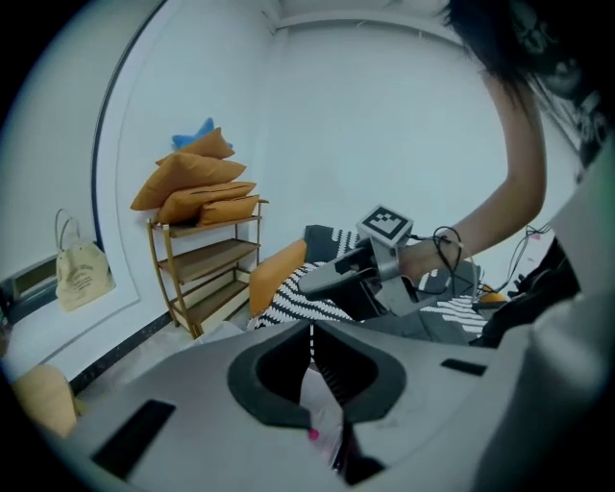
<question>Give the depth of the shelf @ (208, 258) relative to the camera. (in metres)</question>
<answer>It's about 0.771 metres away.</answer>
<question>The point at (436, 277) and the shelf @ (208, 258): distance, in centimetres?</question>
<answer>About 158.0 centimetres, straight-line.</answer>
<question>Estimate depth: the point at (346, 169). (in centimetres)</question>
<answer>95.3 centimetres, roughly.</answer>
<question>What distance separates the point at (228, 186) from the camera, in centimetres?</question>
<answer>67.4 centimetres from the camera.</answer>
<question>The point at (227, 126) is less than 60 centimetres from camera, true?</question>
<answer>no</answer>
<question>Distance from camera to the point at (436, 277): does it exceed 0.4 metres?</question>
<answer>yes</answer>
